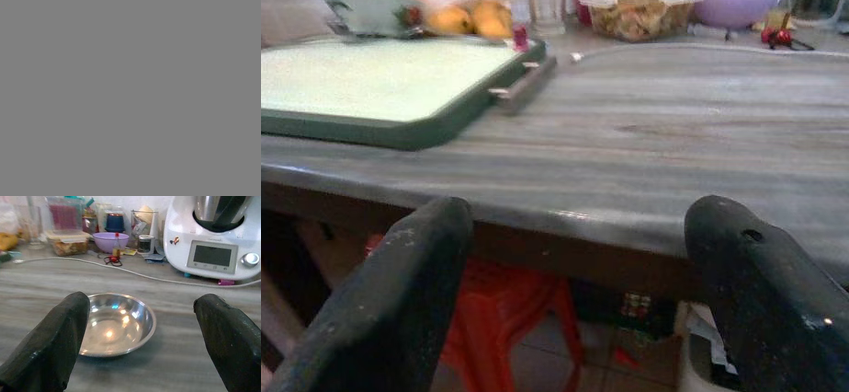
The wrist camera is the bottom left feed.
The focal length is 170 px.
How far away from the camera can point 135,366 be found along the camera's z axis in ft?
0.65

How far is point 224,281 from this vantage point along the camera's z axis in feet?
1.37

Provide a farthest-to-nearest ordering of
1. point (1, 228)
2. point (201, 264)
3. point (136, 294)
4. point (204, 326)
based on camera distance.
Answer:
point (1, 228)
point (201, 264)
point (136, 294)
point (204, 326)

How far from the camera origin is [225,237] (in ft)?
1.45

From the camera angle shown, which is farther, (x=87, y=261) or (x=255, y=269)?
(x=87, y=261)

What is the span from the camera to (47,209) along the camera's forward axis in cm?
62.3

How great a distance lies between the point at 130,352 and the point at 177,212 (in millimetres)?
451

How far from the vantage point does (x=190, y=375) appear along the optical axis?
192mm

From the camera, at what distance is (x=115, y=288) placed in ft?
1.21

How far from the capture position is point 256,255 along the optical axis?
40.4 centimetres

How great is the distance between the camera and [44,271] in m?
0.43

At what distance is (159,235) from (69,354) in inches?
26.20

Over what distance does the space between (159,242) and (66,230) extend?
36.1cm

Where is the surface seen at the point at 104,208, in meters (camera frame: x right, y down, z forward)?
(-0.113, -0.360, 0.711)

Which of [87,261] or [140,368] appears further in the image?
[87,261]

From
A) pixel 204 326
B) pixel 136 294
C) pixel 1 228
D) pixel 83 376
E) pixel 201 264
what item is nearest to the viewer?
pixel 204 326

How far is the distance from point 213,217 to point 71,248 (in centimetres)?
44.5

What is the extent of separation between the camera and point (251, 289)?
15.93 inches

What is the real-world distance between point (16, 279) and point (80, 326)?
0.38 meters

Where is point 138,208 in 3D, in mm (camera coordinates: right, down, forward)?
(32, -349, 686)

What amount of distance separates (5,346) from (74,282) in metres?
0.20

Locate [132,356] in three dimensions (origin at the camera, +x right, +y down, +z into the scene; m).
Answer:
(0.003, 0.083, 0.210)

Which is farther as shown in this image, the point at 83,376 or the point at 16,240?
the point at 16,240
